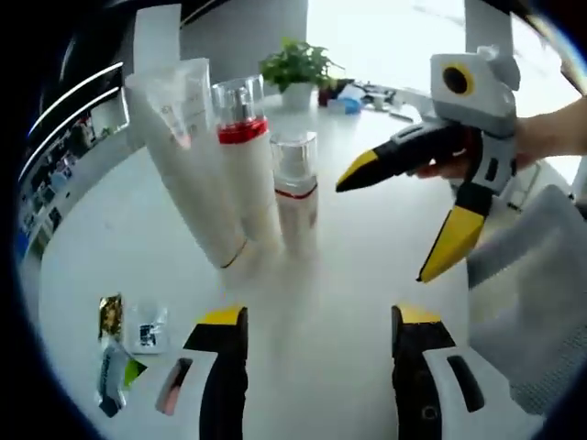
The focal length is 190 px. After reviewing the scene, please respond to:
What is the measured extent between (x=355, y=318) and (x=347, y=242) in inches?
3.42

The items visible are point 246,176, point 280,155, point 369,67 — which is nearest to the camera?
point 280,155

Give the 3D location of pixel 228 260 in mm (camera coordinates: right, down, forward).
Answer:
(-69, 29, 149)

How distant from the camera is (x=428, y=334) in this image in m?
0.073

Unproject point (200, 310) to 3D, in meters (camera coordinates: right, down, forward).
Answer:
(-0.106, 0.080, 0.149)

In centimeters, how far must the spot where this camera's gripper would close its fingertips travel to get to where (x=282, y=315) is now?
4.6

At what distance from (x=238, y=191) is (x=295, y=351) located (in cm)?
13.7

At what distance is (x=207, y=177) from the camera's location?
0.349ft

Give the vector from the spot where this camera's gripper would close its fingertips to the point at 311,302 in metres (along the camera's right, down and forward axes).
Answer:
(0.002, 0.018, 0.038)

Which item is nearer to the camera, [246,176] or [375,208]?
[246,176]

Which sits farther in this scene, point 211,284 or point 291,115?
point 291,115

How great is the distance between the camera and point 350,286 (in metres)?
0.174

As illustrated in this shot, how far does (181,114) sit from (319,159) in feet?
1.007

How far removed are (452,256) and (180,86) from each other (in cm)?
17.1

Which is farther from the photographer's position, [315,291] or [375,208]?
[375,208]

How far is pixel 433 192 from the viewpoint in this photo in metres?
0.291

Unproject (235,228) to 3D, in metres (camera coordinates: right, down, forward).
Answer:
(-0.062, 0.002, 0.147)

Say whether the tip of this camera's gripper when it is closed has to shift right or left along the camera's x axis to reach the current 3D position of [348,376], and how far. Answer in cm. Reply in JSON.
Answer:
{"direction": "right", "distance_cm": 3.1}

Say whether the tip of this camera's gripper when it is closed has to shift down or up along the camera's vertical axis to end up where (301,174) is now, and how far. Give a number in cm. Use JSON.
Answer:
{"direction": "up", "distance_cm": 8.5}

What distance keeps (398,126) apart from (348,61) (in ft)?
5.352

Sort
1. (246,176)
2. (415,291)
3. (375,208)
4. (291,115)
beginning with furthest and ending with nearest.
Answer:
(291,115) → (375,208) → (415,291) → (246,176)

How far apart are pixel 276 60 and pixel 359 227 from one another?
2.831 feet

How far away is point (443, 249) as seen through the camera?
8.4 centimetres

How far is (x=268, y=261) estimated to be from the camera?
194 millimetres

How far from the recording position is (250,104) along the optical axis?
0.120m

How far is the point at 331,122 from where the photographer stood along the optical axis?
582mm

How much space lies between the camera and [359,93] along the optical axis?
678 mm
